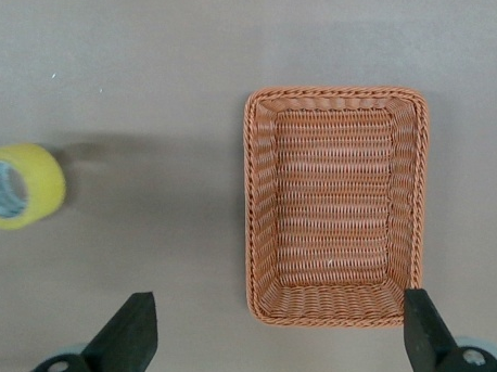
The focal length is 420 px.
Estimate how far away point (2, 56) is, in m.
0.611
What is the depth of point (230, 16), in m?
0.594
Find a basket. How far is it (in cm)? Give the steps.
Position in the image: (335, 154)
Edge pixels: (336, 88), (336, 325)
Apparent span = 325 - 88 = 237 px
Actual span: about 33.1 cm
Depth = focal length * actual span / apparent span = 420 * 33.1 / 237 = 58.7 cm
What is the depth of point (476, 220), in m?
0.624
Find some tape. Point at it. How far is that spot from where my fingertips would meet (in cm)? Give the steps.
Where the fingertips would meet: at (281, 297), depth: about 16.4 cm
Tape: at (27, 194), depth: about 60.2 cm
Ahead = object depth - fingertip depth = 60.2 - 16.4 = 43.8 cm
Right of the fingertips: about -39.6 cm
Down from the fingertips: about 1.2 cm
Distance = sqrt(ahead^2 + right^2 + down^2) = sqrt(43.8^2 + (-39.6)^2 + 1.2^2) = 59.1 cm
